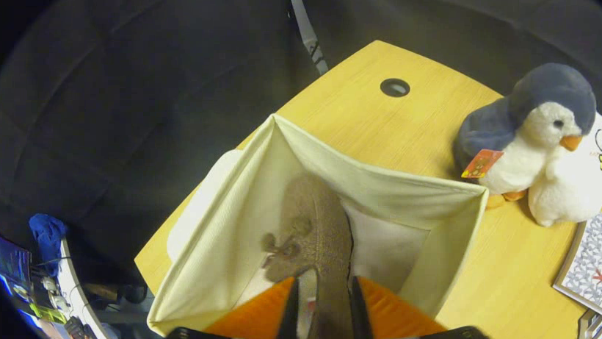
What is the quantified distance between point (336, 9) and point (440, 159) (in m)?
0.571

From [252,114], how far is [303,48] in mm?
327

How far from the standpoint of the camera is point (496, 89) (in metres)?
0.363

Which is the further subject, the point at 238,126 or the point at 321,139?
the point at 238,126

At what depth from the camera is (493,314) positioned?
18.3cm

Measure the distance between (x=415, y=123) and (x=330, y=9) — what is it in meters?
0.511

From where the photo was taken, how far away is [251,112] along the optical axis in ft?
2.736

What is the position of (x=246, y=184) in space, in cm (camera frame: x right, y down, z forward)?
(-4.8, 1.5, 20.8)

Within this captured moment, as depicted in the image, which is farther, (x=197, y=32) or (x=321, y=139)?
(x=197, y=32)

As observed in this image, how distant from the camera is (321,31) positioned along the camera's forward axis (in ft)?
2.294

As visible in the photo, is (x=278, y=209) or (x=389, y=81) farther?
(x=389, y=81)

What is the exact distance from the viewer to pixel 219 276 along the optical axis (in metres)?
0.222

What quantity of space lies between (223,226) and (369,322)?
15.7 centimetres

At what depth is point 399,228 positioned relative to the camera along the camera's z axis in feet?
0.902

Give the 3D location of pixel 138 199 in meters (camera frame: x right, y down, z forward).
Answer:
(-0.610, 0.113, 0.743)

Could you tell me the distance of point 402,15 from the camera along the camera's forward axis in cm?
41.5

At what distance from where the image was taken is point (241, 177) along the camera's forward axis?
0.666 ft

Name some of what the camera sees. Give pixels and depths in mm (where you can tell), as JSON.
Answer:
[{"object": "white plush duck", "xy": [576, 184]}, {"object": "wooden table", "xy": [364, 110], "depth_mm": 401}, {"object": "cream fabric storage box", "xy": [261, 205], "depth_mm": 241}, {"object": "brown suede shoe", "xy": [315, 236]}]
